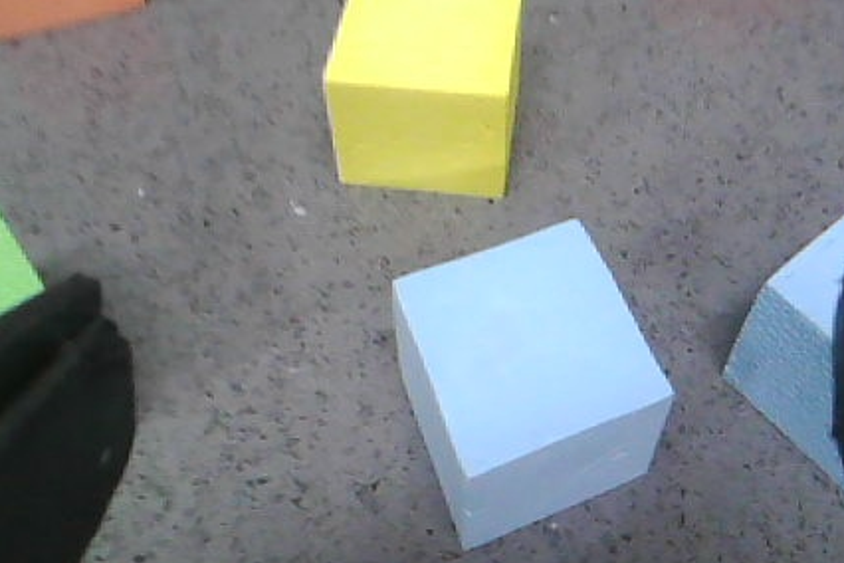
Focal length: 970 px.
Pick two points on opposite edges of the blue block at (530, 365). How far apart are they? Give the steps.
Actual span ≈ 7.8 cm
Opposite edges: (489, 250), (578, 500)
Apparent span = √((578 - 489)² + (500 - 250)²) = 265 px
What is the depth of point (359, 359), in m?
0.319
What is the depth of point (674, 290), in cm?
34.1
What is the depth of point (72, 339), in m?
0.085
